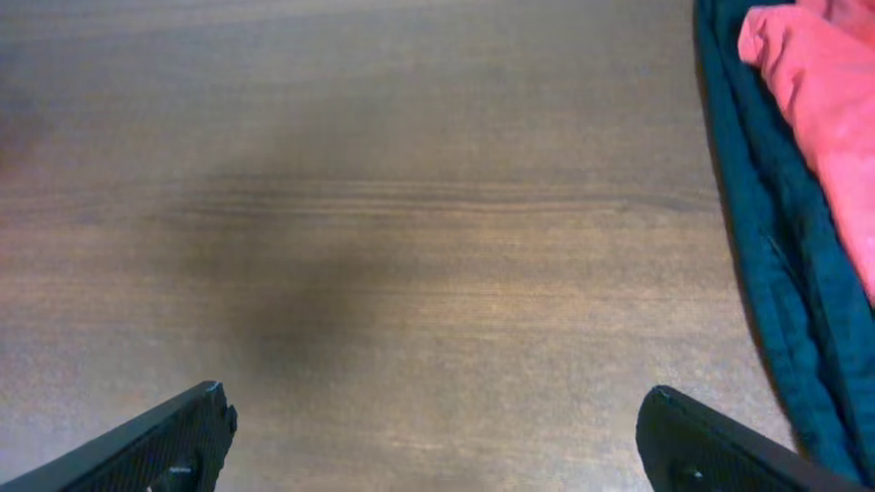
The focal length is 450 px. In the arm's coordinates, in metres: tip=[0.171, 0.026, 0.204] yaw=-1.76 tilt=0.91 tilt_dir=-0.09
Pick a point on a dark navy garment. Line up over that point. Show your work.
Dark navy garment: at (800, 280)
Spot straight below the gripper: (477, 451)
Offset right in the image ~ 0.218 m
Offset up in the image ~ 0.102 m
Image right, in the arm's axes = (cos(yaw), sin(yaw)) = (cos(-1.76), sin(-1.76)) = (-0.188, -0.982)
Image up, in the arm's axes = (-sin(yaw), cos(yaw)) = (0.982, -0.188)
Move = offset right * image right + offset up * image up = 0.218 * (-0.188, -0.982) + 0.102 * (0.982, -0.188) = (0.059, -0.233) m
Goal = tip + move = (0.171, 0.026) + (0.059, -0.233) = (0.230, -0.207) m
Distance to move = sqrt(0.059**2 + (-0.233)**2) = 0.240 m
Lined up to begin with (within 0.02 m)? 0.240 >= 0.02, so no
